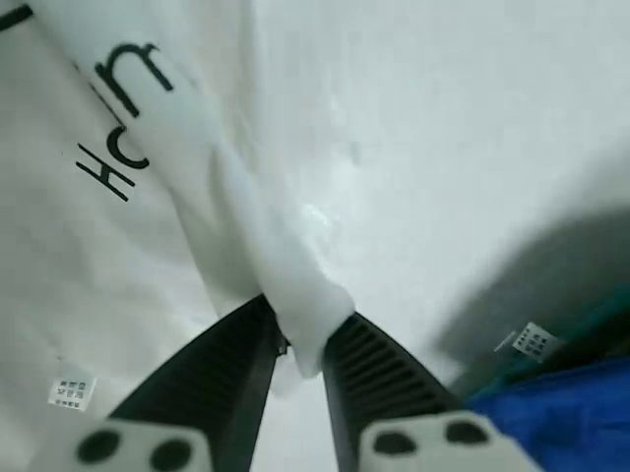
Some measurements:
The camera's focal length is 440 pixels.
Prompt: Estimate the true distance between point (x=275, y=107) and point (x=93, y=358). (in metres)
Response: Approximately 0.151 m

Prompt: Which one's further back, point (x=93, y=358) or point (x=49, y=215)?
Response: Point (x=93, y=358)

Prompt: Depth to point (x=174, y=277), please. (in metres)
Response: Approximately 0.187 m

Prompt: Roughly how much farther back than point (x=275, y=107) is point (x=509, y=344) in metres?
Response: Approximately 0.042 m

Prompt: How far off is point (x=49, y=215) from point (x=265, y=24) in metres?
Response: Approximately 0.114 m

